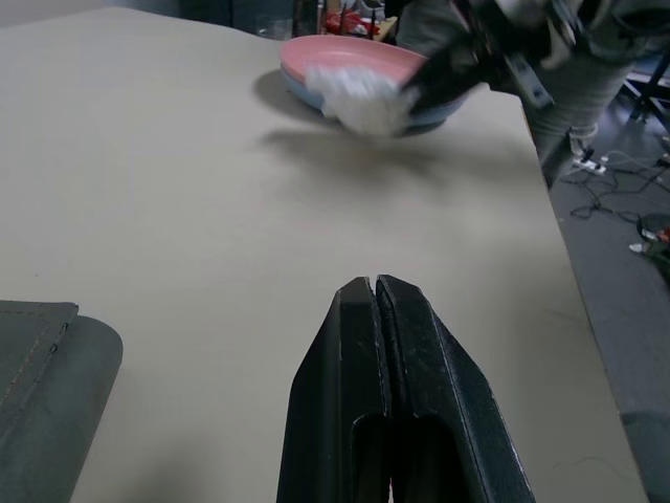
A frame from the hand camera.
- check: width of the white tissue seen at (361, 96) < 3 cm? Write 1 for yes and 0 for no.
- 0
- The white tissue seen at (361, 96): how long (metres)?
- Around 0.091 m, longest side.
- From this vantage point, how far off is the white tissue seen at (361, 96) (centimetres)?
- Somewhere near 30.4 cm.
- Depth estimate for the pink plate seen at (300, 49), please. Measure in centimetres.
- Estimated at 43.9 cm.
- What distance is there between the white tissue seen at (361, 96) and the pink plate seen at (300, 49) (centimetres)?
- approx 17.8 cm
